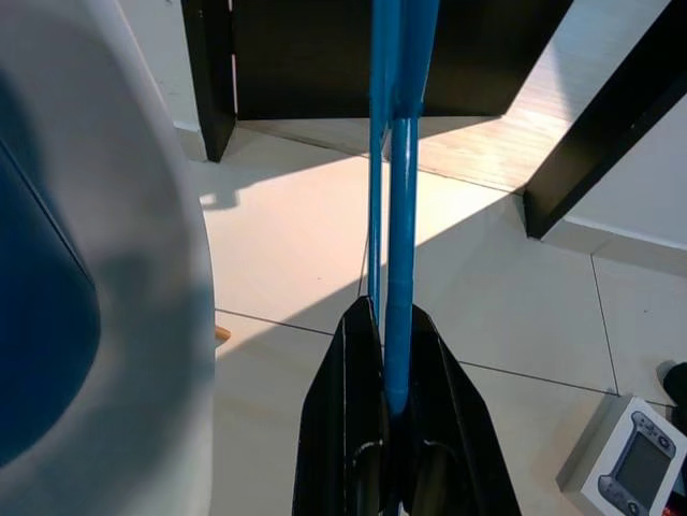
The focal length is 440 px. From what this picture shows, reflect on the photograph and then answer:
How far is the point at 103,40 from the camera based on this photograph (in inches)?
11.56

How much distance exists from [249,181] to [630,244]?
3.024 feet

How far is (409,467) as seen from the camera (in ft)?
0.225

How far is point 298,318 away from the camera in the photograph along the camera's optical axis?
2.860ft

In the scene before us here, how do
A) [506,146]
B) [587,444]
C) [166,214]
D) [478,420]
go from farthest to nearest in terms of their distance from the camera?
[506,146], [587,444], [166,214], [478,420]

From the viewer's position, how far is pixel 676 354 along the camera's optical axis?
0.987 m

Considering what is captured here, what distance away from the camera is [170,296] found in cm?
37.3

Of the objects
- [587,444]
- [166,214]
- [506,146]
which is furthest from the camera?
[506,146]

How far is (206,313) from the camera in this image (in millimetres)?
402

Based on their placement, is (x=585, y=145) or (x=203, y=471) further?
(x=585, y=145)

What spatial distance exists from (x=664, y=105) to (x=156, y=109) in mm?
826

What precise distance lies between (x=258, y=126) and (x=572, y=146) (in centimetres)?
74.8

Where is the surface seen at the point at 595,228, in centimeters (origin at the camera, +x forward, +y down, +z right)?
(100.7, -5.3, 58.4)

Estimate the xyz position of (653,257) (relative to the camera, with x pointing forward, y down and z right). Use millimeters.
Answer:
(1061, 16, 760)

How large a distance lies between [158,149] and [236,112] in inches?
31.08

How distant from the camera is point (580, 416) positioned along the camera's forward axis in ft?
2.870

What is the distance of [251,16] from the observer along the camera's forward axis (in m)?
0.871

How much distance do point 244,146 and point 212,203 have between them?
0.190m

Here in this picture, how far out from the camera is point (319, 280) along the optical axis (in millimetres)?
923

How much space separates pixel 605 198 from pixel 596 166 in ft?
0.331

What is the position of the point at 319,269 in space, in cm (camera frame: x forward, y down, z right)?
(93.5, 3.9, -5.6)

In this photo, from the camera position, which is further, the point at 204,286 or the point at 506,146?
the point at 506,146

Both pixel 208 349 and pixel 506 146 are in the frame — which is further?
pixel 506 146
